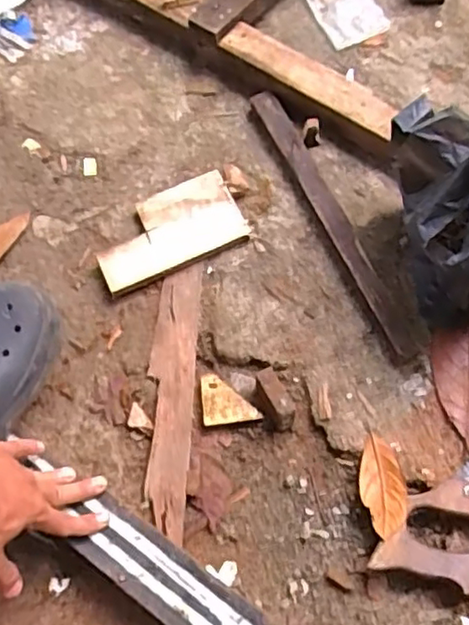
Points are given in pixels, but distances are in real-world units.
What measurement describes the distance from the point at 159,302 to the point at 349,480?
289 mm

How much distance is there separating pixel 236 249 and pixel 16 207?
11.46 inches

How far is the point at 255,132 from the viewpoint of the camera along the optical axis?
85.7 centimetres

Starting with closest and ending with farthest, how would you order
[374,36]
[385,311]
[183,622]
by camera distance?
[183,622] < [385,311] < [374,36]

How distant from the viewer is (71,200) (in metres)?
0.833

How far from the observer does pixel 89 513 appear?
0.612 m

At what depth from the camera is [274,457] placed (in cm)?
69.2

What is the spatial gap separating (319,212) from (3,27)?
1.790 feet

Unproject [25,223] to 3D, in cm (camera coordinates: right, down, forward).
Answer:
(-25.8, -11.1, 82.0)

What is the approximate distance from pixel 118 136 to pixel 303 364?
0.397 meters

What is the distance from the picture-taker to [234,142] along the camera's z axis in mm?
857

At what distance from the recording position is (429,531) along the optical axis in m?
0.638

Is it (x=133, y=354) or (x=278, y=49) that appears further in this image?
(x=278, y=49)

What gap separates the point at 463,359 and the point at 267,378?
0.213 m

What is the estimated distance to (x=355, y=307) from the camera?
73.4cm

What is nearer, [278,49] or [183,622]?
[183,622]

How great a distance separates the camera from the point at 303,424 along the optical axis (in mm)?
697

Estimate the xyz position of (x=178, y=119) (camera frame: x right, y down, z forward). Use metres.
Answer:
(-0.074, -0.256, 0.859)

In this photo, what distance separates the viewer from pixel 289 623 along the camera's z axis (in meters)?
0.614

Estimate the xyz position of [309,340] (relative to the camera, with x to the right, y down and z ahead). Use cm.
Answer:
(8.4, 3.1, 72.3)

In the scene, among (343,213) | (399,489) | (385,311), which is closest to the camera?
(399,489)

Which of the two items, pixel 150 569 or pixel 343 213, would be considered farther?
pixel 343 213

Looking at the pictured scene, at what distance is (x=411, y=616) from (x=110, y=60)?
788 mm
